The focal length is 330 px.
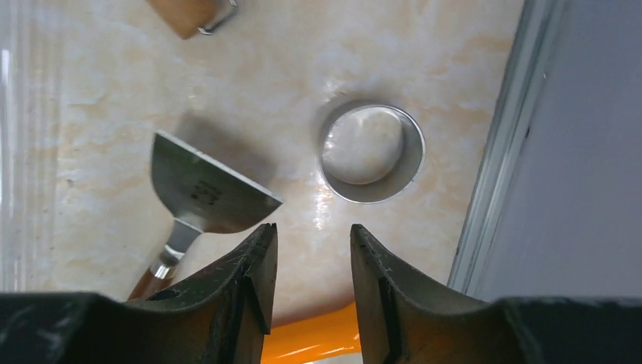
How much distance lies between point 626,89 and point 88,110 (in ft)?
1.186

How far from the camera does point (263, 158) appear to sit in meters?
0.246

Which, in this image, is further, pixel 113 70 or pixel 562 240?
pixel 562 240

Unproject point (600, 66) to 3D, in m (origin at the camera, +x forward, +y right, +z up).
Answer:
(0.229, 0.198, 0.084)

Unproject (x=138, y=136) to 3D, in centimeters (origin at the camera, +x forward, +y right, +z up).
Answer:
(23.1, -13.0, 3.4)

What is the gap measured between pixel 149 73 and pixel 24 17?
75 millimetres

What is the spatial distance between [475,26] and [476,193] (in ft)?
0.424

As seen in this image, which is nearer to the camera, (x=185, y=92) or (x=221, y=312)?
(x=221, y=312)

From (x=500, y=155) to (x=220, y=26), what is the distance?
231 mm

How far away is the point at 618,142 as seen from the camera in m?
0.217

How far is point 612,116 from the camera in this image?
8.75 inches

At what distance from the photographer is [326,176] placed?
246 millimetres

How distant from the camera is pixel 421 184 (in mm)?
266

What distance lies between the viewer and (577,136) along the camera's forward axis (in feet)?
0.802

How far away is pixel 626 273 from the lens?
0.686 feet

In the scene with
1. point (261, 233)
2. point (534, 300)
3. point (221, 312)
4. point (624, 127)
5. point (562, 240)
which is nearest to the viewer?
point (534, 300)

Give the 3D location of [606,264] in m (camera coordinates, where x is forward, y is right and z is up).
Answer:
(0.222, 0.196, -0.055)

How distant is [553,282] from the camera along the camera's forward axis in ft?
0.864

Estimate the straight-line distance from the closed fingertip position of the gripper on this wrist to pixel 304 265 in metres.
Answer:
0.144

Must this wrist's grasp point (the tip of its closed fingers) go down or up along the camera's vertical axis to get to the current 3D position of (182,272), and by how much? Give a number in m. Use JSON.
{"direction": "down", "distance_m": 0.054}

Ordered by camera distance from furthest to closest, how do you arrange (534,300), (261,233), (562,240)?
(562,240) → (261,233) → (534,300)

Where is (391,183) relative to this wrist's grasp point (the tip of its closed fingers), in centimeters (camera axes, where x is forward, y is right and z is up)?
(9.9, 5.7, 2.1)

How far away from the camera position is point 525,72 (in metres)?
0.241

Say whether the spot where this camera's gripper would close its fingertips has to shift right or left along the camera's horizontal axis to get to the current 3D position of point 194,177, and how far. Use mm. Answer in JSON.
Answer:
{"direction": "left", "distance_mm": 82}

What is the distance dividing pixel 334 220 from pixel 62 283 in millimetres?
231

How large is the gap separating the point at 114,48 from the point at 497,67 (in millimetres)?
265
